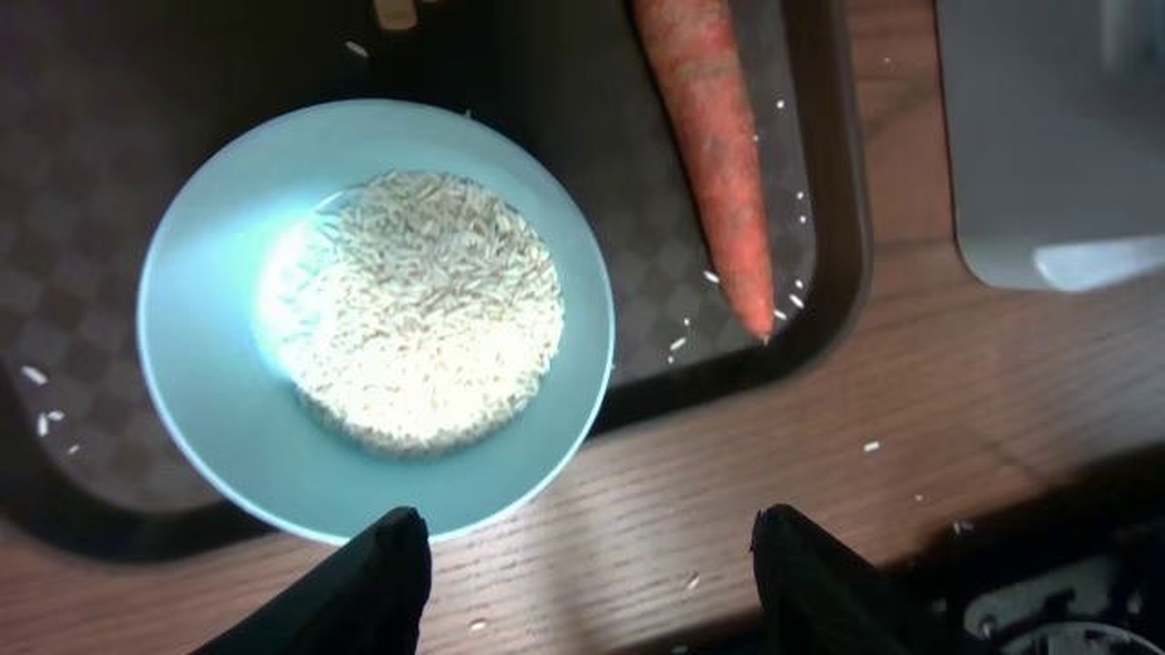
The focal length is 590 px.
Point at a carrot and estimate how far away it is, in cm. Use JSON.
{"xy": [730, 181], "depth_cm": 19.0}
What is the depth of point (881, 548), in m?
0.260
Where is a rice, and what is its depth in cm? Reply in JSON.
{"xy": [419, 352], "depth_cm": 18.7}
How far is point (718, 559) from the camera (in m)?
0.246
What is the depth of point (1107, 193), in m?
0.179
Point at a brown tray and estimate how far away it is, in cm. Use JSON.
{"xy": [523, 62], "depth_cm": 19.1}
